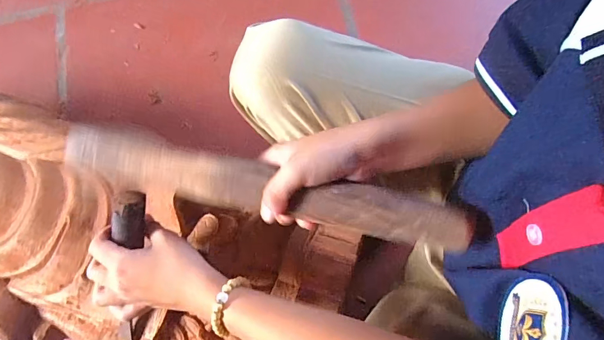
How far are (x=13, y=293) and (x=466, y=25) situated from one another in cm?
82.1

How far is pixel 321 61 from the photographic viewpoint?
0.983 ft

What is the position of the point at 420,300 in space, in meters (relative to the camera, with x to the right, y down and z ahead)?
(0.098, 0.108, 0.324)

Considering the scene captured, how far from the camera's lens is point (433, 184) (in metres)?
0.358

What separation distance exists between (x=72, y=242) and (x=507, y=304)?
39.1 cm

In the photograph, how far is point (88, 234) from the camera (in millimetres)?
401

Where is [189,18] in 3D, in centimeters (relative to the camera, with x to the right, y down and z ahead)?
(-22.8, -30.6, 78.7)

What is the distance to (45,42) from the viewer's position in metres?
0.729

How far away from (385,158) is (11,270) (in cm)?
41.8

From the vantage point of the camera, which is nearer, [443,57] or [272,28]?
[272,28]

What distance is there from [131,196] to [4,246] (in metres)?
0.216

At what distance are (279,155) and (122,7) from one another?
62.2 cm

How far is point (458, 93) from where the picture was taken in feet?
1.037

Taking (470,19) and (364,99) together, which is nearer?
(364,99)

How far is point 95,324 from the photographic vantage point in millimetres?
399

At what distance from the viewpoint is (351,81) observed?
308 millimetres

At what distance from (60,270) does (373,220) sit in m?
0.332

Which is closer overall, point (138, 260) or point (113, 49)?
point (138, 260)

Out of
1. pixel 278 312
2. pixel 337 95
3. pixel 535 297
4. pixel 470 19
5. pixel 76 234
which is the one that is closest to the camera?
pixel 535 297

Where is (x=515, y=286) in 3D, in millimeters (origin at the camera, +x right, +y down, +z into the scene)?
(120, 66, 220)

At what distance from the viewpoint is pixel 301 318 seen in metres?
0.273

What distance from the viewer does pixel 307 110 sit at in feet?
1.007

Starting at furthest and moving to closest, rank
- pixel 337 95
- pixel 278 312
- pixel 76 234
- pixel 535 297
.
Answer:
pixel 76 234, pixel 337 95, pixel 278 312, pixel 535 297
